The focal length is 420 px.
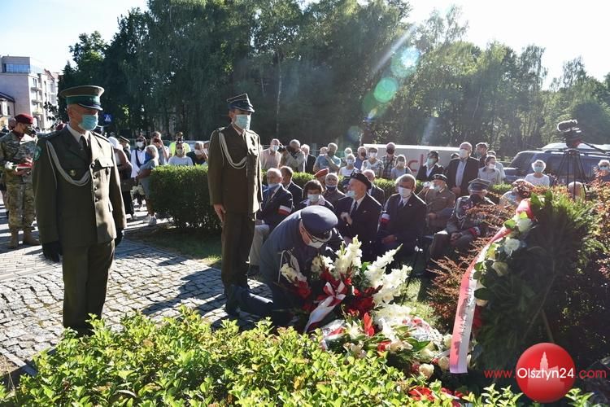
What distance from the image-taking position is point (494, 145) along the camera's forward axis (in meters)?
53.8

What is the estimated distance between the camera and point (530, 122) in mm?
55781

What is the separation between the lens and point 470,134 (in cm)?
4256

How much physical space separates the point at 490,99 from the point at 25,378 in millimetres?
45390

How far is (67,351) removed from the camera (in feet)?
6.87

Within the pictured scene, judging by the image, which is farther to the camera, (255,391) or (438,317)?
(438,317)

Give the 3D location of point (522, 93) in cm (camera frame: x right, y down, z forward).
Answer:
(2489, -1261, 4784)

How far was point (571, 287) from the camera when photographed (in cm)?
276

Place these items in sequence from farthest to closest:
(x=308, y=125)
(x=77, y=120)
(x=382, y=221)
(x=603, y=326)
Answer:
(x=308, y=125) → (x=382, y=221) → (x=77, y=120) → (x=603, y=326)

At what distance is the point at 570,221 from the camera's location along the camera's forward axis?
2596 mm

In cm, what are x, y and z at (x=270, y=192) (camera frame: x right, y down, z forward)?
(-55, -17, 663)

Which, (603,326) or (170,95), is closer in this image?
(603,326)

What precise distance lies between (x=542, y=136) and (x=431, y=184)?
57.5 m

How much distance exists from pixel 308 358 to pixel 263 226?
14.2 feet

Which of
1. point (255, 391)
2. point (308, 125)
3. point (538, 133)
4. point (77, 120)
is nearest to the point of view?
point (255, 391)

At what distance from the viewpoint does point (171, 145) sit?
1505 cm

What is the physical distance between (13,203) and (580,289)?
8205 mm

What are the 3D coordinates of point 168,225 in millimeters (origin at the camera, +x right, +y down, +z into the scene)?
(-3023, 478, 9281)

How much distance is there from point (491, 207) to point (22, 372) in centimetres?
401

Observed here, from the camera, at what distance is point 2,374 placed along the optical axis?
11.1ft

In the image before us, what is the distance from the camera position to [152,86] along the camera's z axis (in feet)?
110

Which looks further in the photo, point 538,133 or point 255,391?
point 538,133

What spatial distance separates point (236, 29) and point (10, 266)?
99.8 feet
